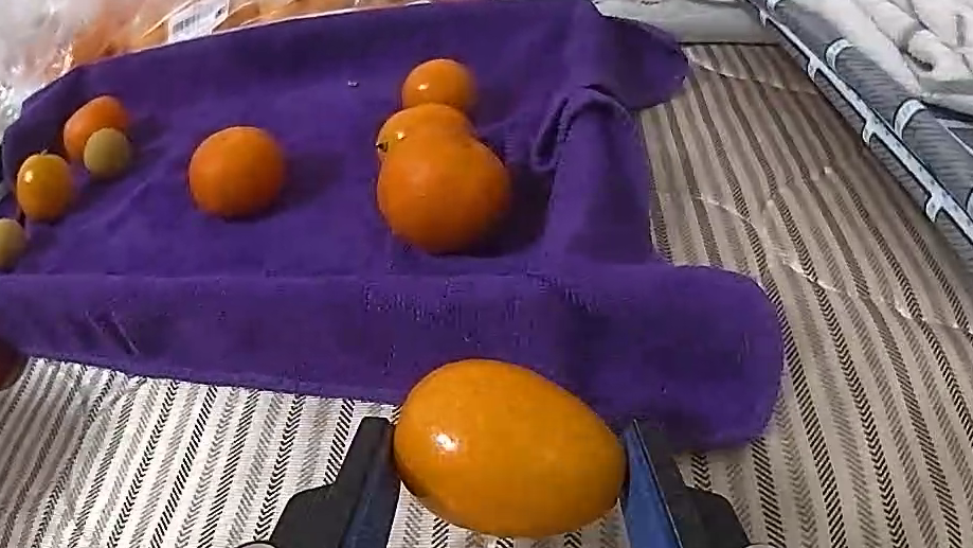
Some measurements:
Query: I need the width of the oval orange fruit at x=440, y=192.
a: 2.4 centimetres
b: 1.4 centimetres
c: 0.8 centimetres
d: 4.1 centimetres
Result: d
Query: Estimate the camera's range to the purple towel.
a: 15.9 centimetres
b: 9.1 centimetres
c: 5.2 centimetres
Result: a
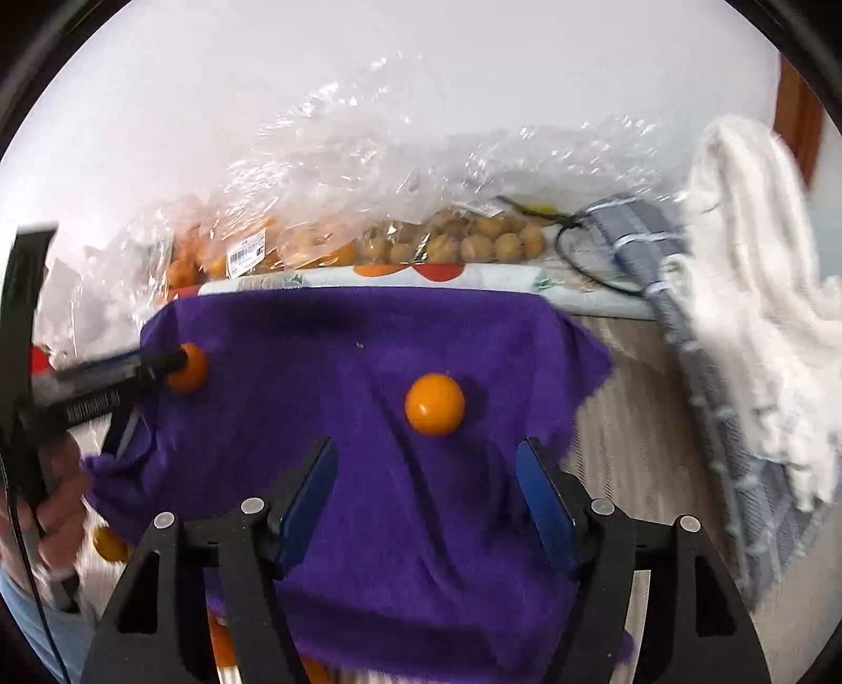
Query: I need the width of the small orange at x=434, y=404.
a: 6.1 centimetres
b: 0.8 centimetres
c: 3.1 centimetres
d: 1.5 centimetres
Result: c
Query: Estimate the camera's range to the small orange at x=434, y=404.
a: 16.0 centimetres
b: 94.0 centimetres
c: 52.1 centimetres
d: 28.9 centimetres
Result: a
